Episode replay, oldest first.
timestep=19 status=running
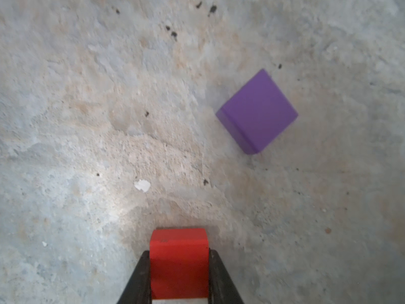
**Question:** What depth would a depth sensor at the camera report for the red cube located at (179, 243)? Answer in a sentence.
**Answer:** The camera's distance to the red cube located at (179, 243) comes out to 0.084 m.

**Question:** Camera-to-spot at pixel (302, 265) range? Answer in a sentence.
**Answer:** The spot at pixel (302, 265) appears at a camera distance of 0.112 m.

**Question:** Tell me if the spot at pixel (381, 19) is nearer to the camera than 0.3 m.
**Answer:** yep

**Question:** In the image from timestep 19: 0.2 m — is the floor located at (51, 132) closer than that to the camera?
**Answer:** yep

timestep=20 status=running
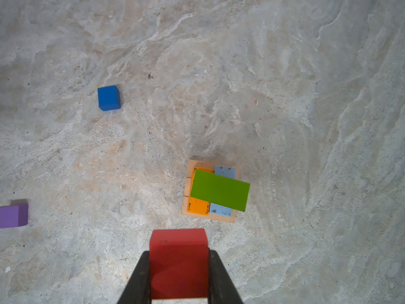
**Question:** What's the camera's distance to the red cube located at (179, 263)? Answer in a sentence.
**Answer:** Looking through the camera, the red cube located at (179, 263) is about 0.083 m away.

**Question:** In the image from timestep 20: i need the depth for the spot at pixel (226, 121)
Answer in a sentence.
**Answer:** The spot at pixel (226, 121) lies at roughly 0.280 m from the camera.

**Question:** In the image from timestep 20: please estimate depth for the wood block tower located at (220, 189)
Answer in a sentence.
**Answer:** The wood block tower located at (220, 189) sits 0.187 m from the camera.

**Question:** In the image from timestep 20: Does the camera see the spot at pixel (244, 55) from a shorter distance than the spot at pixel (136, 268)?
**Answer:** nope

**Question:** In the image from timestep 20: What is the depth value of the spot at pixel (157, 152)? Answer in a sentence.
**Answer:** The spot at pixel (157, 152) is at a depth of 0.260 m.

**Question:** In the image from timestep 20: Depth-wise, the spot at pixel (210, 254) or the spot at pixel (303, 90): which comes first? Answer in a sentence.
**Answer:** Weighing the spot at pixel (210, 254) against the spot at pixel (303, 90) for camera distance, the nearer is the spot at pixel (210, 254).

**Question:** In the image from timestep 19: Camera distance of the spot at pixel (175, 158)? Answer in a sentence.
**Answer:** The range from the camera to the spot at pixel (175, 158) is 0.100 m.

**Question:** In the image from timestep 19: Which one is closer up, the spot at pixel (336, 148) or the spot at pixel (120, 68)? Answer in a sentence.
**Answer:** Between the spot at pixel (120, 68) and the spot at pixel (336, 148), the nearer to the camera turns out to be the spot at pixel (120, 68).

